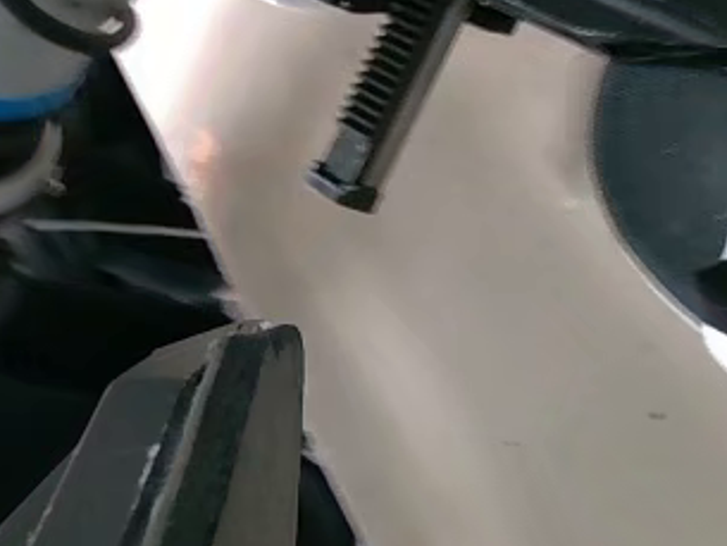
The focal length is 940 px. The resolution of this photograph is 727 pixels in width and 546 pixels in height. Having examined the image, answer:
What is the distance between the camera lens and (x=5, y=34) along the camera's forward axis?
9.08 inches

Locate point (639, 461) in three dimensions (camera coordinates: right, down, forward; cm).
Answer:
(4.9, 3.3, 16.2)

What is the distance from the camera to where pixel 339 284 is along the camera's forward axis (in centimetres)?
24.6

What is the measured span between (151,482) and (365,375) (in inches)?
6.57

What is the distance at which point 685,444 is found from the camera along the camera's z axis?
0.507ft

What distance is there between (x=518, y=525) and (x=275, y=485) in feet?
0.367

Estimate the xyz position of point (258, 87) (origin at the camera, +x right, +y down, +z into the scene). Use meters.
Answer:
(-0.033, -0.059, 0.298)

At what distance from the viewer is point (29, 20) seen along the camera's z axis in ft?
0.700

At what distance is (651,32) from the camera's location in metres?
0.125

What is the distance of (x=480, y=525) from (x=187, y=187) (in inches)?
7.33

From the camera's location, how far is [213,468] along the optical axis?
69 mm

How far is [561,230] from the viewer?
0.604 ft

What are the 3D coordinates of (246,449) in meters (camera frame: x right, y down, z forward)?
(-0.009, 0.014, 0.074)

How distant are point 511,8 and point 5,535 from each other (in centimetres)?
10.8

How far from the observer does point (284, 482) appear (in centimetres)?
8.9

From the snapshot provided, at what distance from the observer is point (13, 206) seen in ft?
0.946

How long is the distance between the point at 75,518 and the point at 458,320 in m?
0.148

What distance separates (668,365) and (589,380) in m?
0.018
